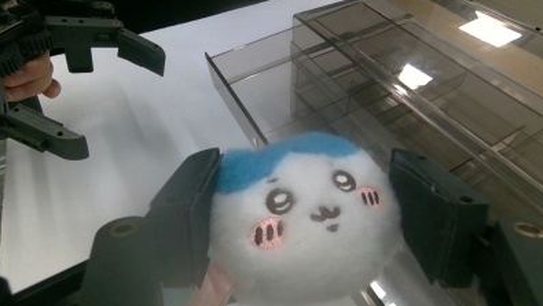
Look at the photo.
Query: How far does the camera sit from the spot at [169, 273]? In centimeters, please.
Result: Close to 7 centimeters.
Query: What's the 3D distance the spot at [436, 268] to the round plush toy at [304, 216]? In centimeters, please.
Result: roughly 4 centimeters
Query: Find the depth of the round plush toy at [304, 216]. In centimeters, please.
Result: Maybe 7 centimeters.
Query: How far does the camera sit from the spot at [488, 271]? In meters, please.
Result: Close to 0.06 meters.
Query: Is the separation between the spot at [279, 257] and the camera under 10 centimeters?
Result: Yes.
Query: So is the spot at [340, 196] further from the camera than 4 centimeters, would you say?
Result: Yes.
